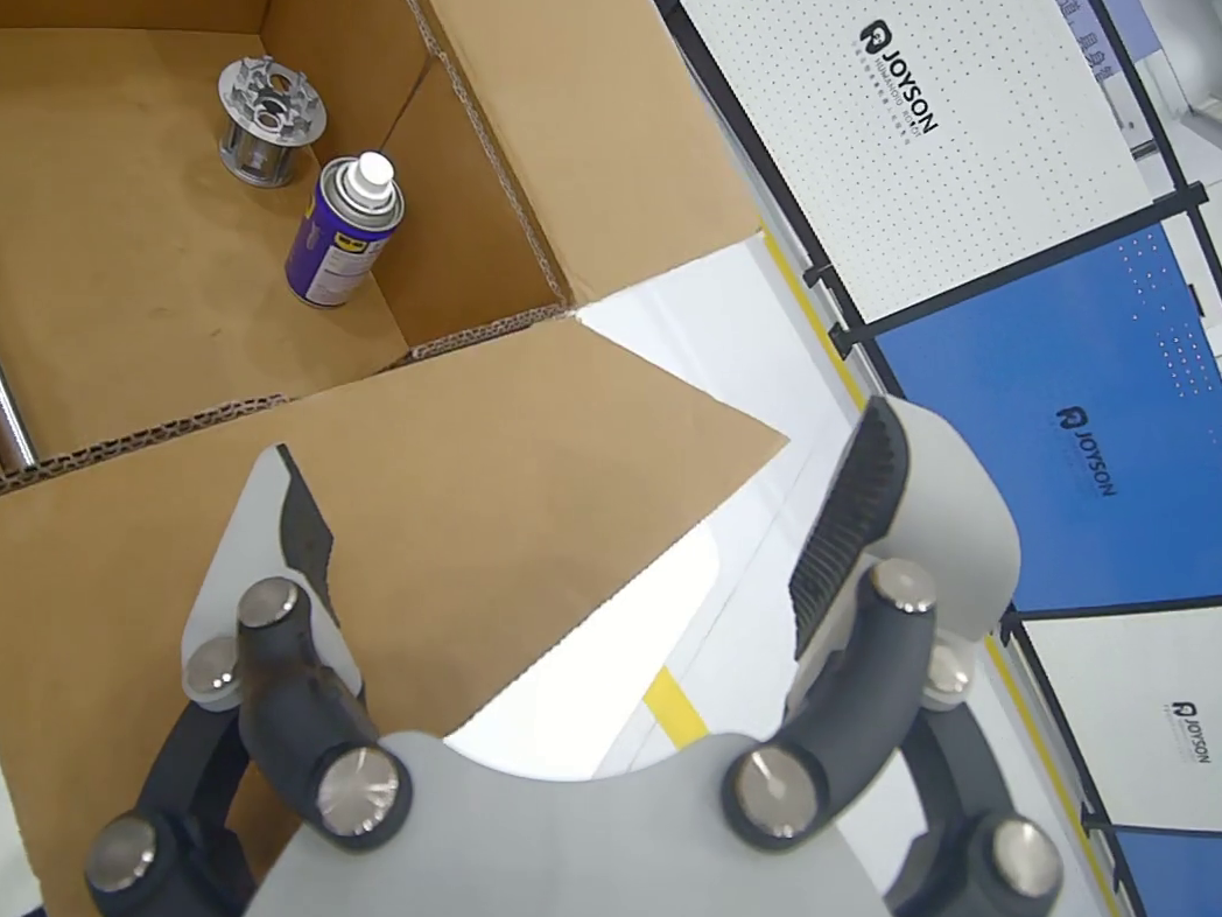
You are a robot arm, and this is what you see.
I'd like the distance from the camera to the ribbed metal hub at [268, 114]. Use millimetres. approximately 317 mm
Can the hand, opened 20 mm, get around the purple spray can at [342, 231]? nope
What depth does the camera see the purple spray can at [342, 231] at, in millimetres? approximately 291 mm
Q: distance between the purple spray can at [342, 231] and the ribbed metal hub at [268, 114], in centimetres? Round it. approximately 10 cm
